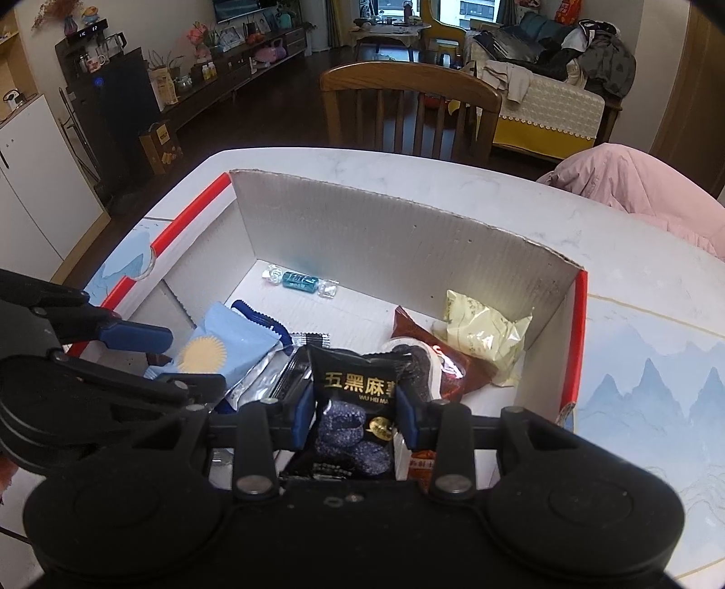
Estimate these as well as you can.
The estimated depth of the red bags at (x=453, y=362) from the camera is 8 inches.
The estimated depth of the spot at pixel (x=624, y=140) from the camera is 50 inches.
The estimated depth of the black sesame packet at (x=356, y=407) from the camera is 5 inches.
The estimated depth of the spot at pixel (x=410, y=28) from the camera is 99 inches.
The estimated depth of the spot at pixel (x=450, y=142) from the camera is 75 inches.
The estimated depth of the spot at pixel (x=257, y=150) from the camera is 19 inches.
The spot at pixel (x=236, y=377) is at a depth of 8 inches.
